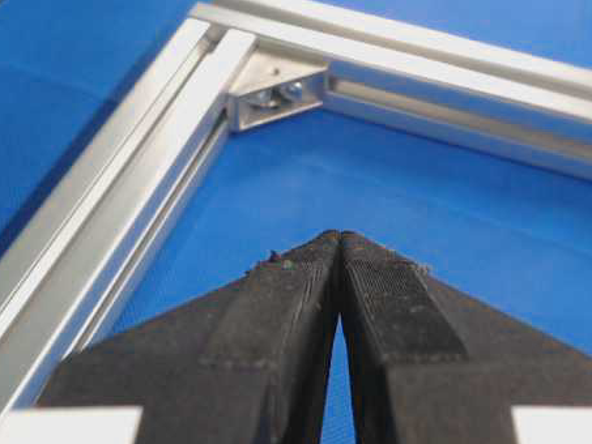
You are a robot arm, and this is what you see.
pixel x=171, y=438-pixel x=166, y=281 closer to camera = Pixel x=171, y=438.
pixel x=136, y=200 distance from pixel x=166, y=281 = 3 cm.
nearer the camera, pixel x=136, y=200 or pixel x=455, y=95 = Pixel x=136, y=200.
